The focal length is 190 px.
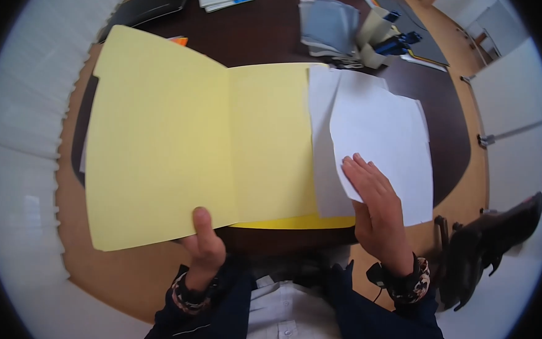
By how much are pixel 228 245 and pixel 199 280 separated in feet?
0.592

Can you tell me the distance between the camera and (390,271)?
0.225 m

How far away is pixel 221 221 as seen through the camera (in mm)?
292

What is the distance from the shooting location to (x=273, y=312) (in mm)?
300

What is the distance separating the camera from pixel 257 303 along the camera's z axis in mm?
312

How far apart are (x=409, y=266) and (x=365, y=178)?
0.168 meters

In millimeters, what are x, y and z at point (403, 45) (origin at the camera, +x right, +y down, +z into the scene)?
(239, -222, 225)

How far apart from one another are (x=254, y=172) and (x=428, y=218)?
16.05 inches

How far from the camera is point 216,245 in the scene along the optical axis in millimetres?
227

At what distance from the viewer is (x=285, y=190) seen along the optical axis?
1.062ft

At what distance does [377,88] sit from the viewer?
0.338 meters

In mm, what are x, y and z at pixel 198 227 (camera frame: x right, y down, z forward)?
(-93, 75, 224)

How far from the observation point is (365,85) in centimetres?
33.6

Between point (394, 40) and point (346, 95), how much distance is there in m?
0.155

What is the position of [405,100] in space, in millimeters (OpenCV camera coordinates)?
(316, -160, 342)

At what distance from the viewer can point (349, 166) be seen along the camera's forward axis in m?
0.244
